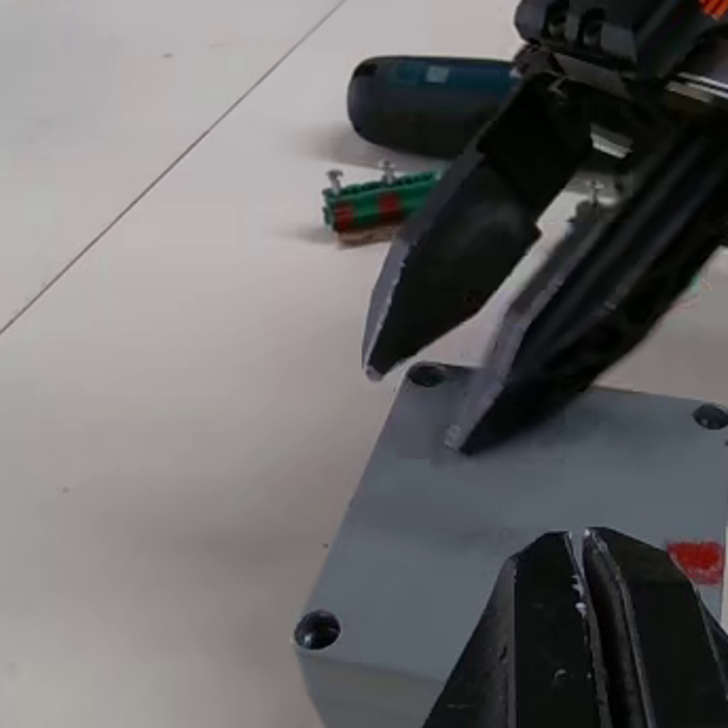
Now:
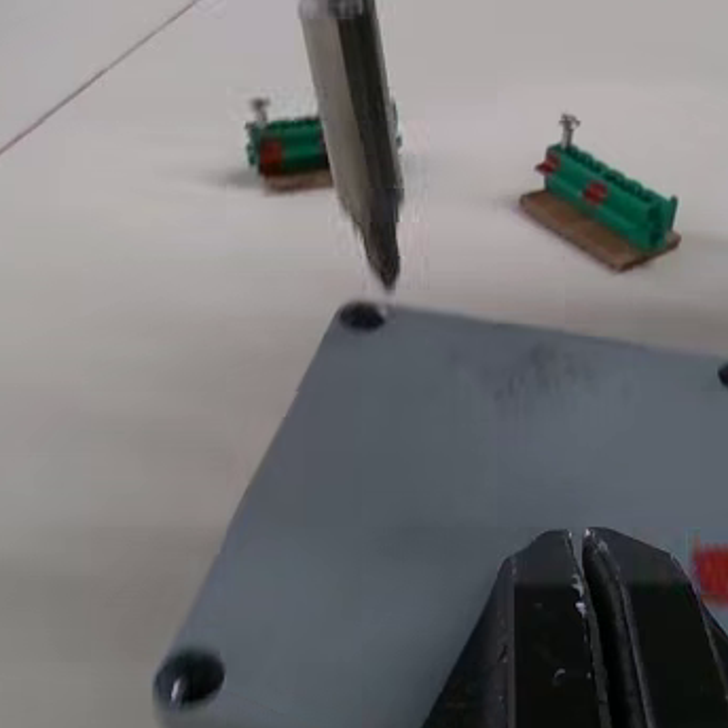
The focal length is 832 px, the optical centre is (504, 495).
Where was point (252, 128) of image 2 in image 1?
[328, 193]
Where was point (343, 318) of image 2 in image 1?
[413, 377]
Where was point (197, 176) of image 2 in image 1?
[283, 233]
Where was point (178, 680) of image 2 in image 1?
[309, 634]
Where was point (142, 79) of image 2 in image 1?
[232, 145]
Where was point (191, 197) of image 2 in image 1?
[278, 253]
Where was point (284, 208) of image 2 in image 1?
[354, 259]
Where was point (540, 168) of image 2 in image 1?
[568, 223]
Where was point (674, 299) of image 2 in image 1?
[678, 336]
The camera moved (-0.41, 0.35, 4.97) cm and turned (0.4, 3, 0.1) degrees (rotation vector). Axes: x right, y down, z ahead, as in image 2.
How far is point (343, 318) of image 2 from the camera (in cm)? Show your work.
Same point in image 1: (413, 377)
Lens distortion: small
With the camera's turn undone = (413, 377) rotated by (-0.4, -3, -0.1) degrees = (369, 382)
Shift in y = 382 - 318 = 64 px
Pixels from centre = 382 - 495 = -113 px
Depth = (focal length · move down - pixels from centre · move ahead) / shift = (832 · 0.35 - (-113) · 4.97) / 64 = (291.2 - (-561.61)) / 64 = 852.81 / 64 = 13.3 cm
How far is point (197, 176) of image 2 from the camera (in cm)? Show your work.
Same point in image 1: (283, 233)
Lens distortion: small
With the camera's turn undone = (283, 233) rotated by (-0.4, -3, -0.1) degrees = (236, 236)
Shift in y = 236 - 176 = 60 px
Pixels from centre = 236 - 495 = -259 px
Depth = (focal length · move down - pixels from centre · move ahead) / shift = (832 · 0.35 - (-259) · 4.97) / 60 = (291.2 - (-1287.23)) / 60 = 1578.43 / 60 = 26.3 cm
